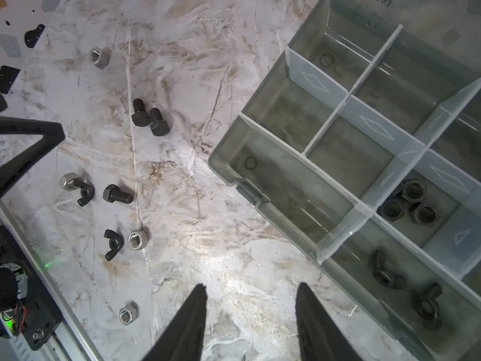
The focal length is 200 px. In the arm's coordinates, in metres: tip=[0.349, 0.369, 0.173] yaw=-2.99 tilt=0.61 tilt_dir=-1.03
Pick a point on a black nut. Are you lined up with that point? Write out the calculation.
Black nut: at (423, 213)
Spot straight below the gripper: (283, 236)
Gap right in the image ≈ 0.138 m
Gap up in the image ≈ 0.028 m
Image right, in the arm's axes = (cos(yaw), sin(yaw)) = (cos(-2.99), sin(-2.99)) = (-0.989, -0.151)
Image up, in the arm's axes = (-sin(yaw), cos(yaw)) = (0.151, -0.989)
Move = gap right * image right + gap up * image up = 0.138 * (-0.989, -0.151) + 0.028 * (0.151, -0.989) = (-0.132, -0.049) m
Goal = tip + move = (0.349, 0.369) + (-0.132, -0.049) = (0.217, 0.320) m
Distance to move = sqrt((-0.132)^2 + (-0.049)^2) = 0.141 m
Lined up (within 0.02 m)? 0.141 >= 0.02, so no
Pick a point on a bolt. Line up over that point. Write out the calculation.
Bolt: at (112, 193)
Spot straight below the gripper: (283, 236)
Gap right in the image ≈ -0.233 m
Gap up in the image ≈ 0.051 m
Image right, in the arm's axes = (cos(yaw), sin(yaw)) = (cos(-2.99), sin(-2.99)) = (-0.989, -0.151)
Image up, in the arm's axes = (-sin(yaw), cos(yaw)) = (0.151, -0.989)
Move = gap right * image right + gap up * image up = -0.233 * (-0.989, -0.151) + 0.051 * (0.151, -0.989) = (0.238, -0.015) m
Goal = tip + move = (0.349, 0.369) + (0.238, -0.015) = (0.587, 0.354) m
Distance to move = sqrt(0.238^2 + (-0.015)^2) = 0.238 m
Lined up before the move (within 0.02 m)? 0.238 >= 0.02, so no
